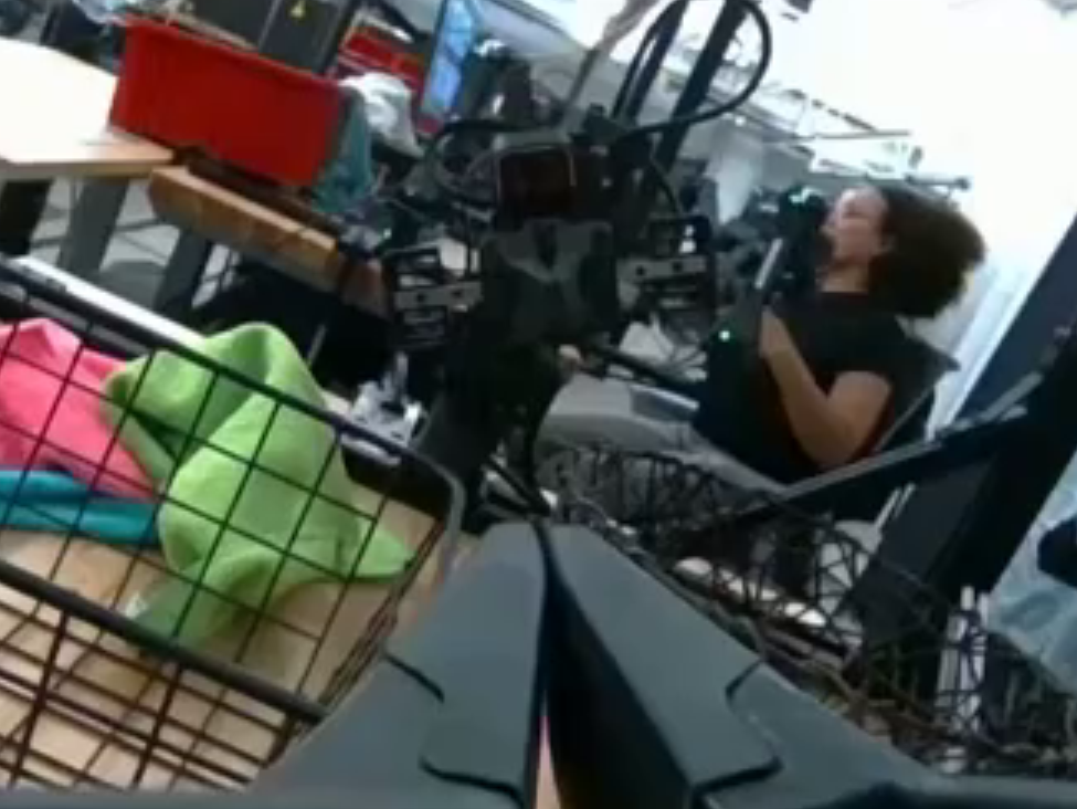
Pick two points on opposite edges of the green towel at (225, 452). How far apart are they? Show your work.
Physical span ≈ 12.2 cm
Edge pixels: (193, 358), (275, 597)
Apparent span = √((275 − 193)² + (597 − 358)²) = 253 px
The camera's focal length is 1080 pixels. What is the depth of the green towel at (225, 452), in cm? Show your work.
Depth = focal length × physical span / apparent span = 1080 × 12.2 / 253 = 52.1 cm
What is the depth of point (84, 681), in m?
0.422
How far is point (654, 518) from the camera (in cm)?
73.3
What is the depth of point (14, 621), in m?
0.442
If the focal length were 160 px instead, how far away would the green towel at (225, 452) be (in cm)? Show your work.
Depth = focal length × physical span / apparent span = 160 × 12.2 / 253 = 7.7 cm
